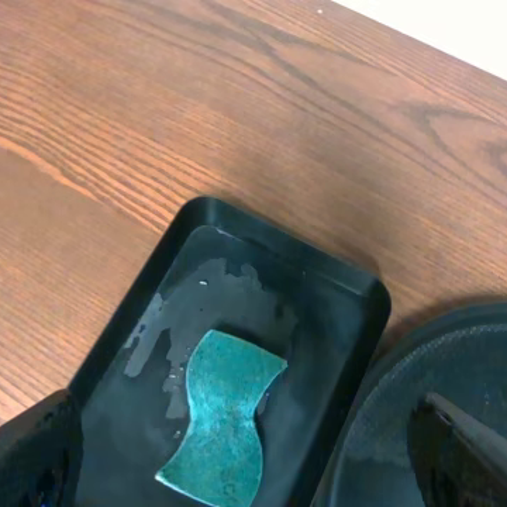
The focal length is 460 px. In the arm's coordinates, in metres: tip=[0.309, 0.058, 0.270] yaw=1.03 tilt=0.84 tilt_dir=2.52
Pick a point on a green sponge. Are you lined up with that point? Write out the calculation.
Green sponge: at (223, 416)
Spot straight below the gripper: (214, 431)
Offset right in the image ≈ 0.005 m
Offset up in the image ≈ 0.010 m
Image right, in the arm's axes = (cos(yaw), sin(yaw)) = (cos(1.03), sin(1.03)) = (0.515, 0.857)
Image up, in the arm's axes = (-sin(yaw), cos(yaw)) = (-0.857, 0.515)
Move = offset right * image right + offset up * image up = 0.005 * (0.515, 0.857) + 0.010 * (-0.857, 0.515) = (-0.006, 0.009) m
Target = tip + move = (0.309, 0.058) + (-0.006, 0.009) = (0.303, 0.067) m
Length of the move = sqrt((-0.006)^2 + 0.009^2) = 0.011 m
Lined up (within 0.02 m)? 0.011 < 0.02, so yes
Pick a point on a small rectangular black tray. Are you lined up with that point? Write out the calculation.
Small rectangular black tray: at (342, 304)
Spot straight below the gripper: (214, 431)
Offset right in the image ≈ 0.107 m
Offset up in the image ≈ 0.104 m
Image right, in the arm's axes = (cos(yaw), sin(yaw)) = (cos(1.03), sin(1.03)) = (0.515, 0.857)
Image up, in the arm's axes = (-sin(yaw), cos(yaw)) = (-0.857, 0.515)
Move = offset right * image right + offset up * image up = 0.107 * (0.515, 0.857) + 0.104 * (-0.857, 0.515) = (-0.034, 0.145) m
Target = tip + move = (0.309, 0.058) + (-0.034, 0.145) = (0.275, 0.203) m
Length of the move = sqrt((-0.034)^2 + 0.145^2) = 0.149 m
Lined up (within 0.02 m)? 0.149 >= 0.02, so no
